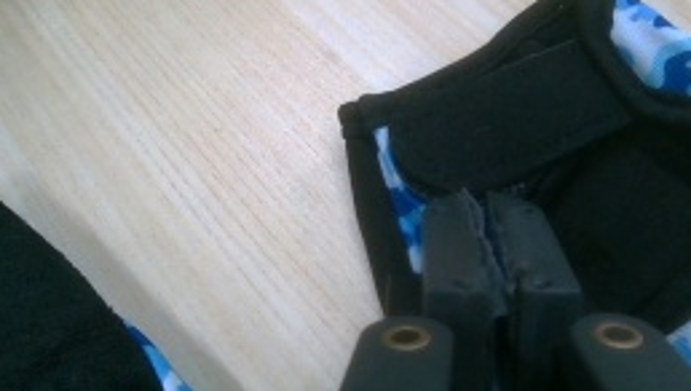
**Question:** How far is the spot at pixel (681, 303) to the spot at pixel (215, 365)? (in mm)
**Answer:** 86mm.

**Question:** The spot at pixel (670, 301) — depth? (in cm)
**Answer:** 8.4cm.

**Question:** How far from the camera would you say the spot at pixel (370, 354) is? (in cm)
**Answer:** 6.5cm.

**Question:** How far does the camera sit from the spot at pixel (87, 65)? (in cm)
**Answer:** 16.1cm.

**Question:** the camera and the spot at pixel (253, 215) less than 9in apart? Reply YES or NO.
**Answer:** YES.

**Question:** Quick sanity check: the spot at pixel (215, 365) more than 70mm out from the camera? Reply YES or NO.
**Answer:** YES.

